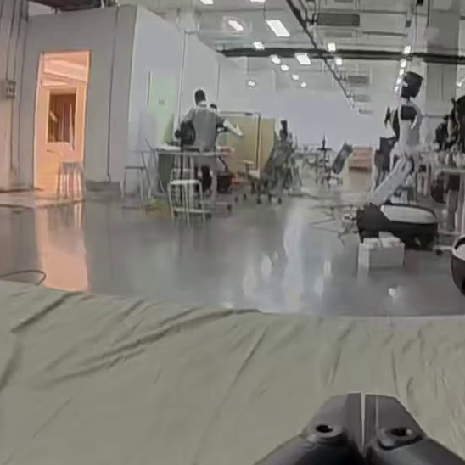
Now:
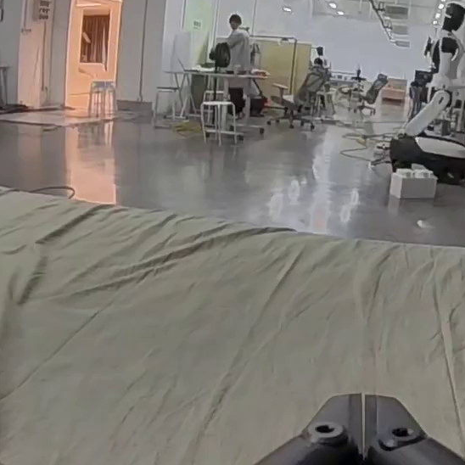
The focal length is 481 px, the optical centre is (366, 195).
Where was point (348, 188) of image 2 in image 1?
[320, 260]
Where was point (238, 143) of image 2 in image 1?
[207, 221]
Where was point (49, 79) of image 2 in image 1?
[18, 159]
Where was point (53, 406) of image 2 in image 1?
out of view
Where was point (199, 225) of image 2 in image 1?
[167, 310]
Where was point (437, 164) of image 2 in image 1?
[404, 231]
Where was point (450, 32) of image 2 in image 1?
[408, 100]
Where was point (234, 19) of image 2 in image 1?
[199, 95]
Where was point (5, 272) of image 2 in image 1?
out of view
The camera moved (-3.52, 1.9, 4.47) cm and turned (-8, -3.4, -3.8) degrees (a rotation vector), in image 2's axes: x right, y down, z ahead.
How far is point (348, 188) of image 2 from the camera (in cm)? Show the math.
Match in image 1: (320, 260)
Lens distortion: small
Without the rotation = (320, 260) rotated by (8, 3.4, 3.8) degrees = (347, 190)
Parallax in y = 190 - 188 = 2 px, too small to triangulate
Estimated depth ≈ 383.3 cm
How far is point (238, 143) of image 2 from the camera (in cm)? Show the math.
Match in image 1: (207, 221)
Lens distortion: too large to triangulate
Estimated depth ≈ 525.7 cm
